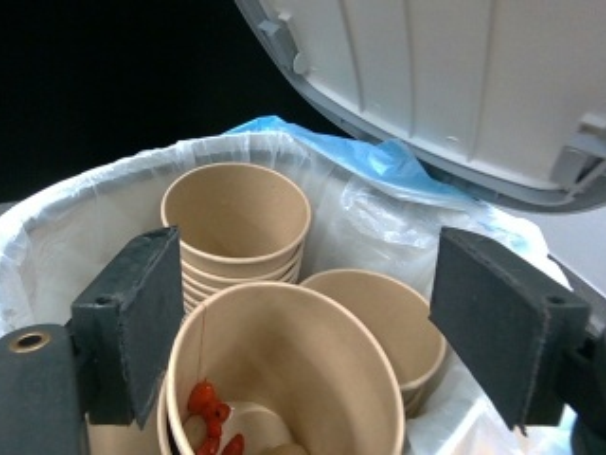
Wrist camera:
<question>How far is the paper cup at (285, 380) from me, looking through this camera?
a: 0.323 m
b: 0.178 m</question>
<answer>b</answer>
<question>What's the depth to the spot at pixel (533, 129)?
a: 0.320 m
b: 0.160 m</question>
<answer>b</answer>
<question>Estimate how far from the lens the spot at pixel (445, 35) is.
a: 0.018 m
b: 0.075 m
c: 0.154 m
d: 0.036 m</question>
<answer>c</answer>
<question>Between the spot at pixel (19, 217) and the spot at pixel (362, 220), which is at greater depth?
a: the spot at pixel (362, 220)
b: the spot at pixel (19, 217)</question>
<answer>a</answer>
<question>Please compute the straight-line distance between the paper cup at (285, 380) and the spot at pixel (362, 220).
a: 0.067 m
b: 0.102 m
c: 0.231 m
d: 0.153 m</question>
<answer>b</answer>
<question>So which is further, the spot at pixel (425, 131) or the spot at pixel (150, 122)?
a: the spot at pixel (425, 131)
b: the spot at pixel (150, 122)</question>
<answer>b</answer>
